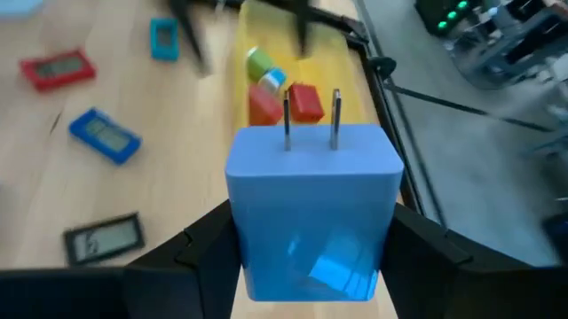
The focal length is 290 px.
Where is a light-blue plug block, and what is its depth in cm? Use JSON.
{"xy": [312, 193], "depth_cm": 7.7}
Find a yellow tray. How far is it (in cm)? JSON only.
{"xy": [264, 31], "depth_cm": 49.6}
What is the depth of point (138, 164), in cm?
32.1
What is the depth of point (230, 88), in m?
0.429
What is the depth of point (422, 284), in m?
0.071
